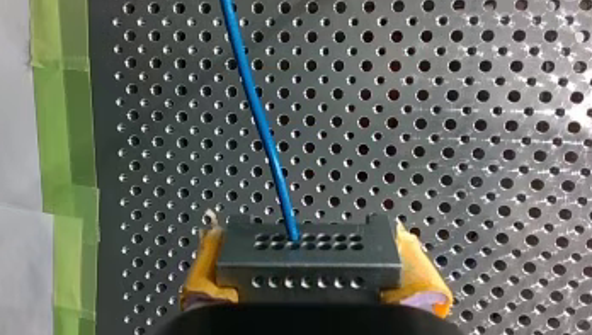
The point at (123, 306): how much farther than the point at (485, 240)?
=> By about 6.3 cm.
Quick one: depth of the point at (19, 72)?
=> Roughly 41.8 cm from the viewpoint.
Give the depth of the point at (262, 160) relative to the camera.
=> Maybe 39.0 cm.
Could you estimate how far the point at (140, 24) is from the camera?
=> It's roughly 39.4 cm from the lens.
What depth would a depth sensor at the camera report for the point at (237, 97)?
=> Looks like 38.7 cm.
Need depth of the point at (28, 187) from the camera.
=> 43.2 cm or so.
